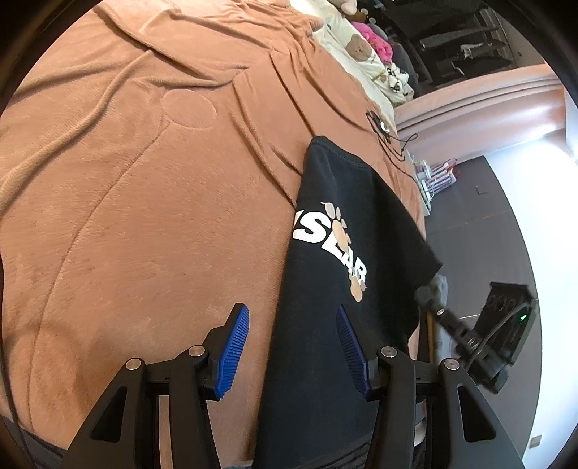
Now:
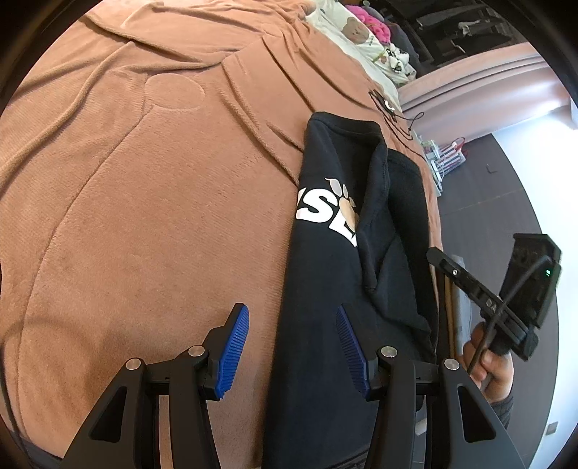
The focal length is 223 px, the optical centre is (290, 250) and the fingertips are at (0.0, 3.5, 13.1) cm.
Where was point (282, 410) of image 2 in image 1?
[274, 410]
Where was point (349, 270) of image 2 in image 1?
[338, 286]
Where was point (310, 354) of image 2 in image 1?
[300, 359]
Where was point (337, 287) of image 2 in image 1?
[326, 300]
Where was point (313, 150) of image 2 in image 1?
[311, 173]
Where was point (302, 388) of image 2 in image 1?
[292, 390]
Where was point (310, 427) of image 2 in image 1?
[297, 427]
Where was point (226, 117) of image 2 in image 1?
[235, 138]
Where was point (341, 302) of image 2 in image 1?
[339, 305]
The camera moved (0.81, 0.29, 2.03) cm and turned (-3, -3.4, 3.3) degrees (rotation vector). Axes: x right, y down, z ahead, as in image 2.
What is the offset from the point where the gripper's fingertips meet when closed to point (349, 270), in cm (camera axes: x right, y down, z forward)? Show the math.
Same point in image 1: (338, 286)
Lens distortion: small
Without the rotation = (338, 286) rotated by (3, 3.4, -3.3) degrees = (353, 271)
Parallax in x = 353 − 349 = 4 px, too small to triangulate
Depth by eye ≈ 17.8 cm
Right of the camera = (x − centre x) × depth ÷ focal length = (349 − 290) × 17.8 ÷ 223 = 4.7 cm
Down from the camera = (y − centre y) × depth ÷ focal length = (270 − 250) × 17.8 ÷ 223 = 1.6 cm
Offset = (right, down, depth) − fingertips = (4.7, 1.6, 17.8) − (0.0, 3.5, 13.1) = (4.7, -1.9, 4.7) cm
Between the fingers? no
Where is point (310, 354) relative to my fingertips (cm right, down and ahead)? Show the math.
Same point in image 1: (300, 359)
Lens distortion: too large to triangulate
Depth by eye ≈ 13.9 cm
Right of the camera ≈ 1.3 cm
Down from the camera ≈ 7.1 cm
Offset = (right, down, depth) − fingertips = (1.3, 7.1, 13.9) − (0.0, 3.5, 13.1) = (1.3, 3.6, 0.8) cm
Between the fingers? no
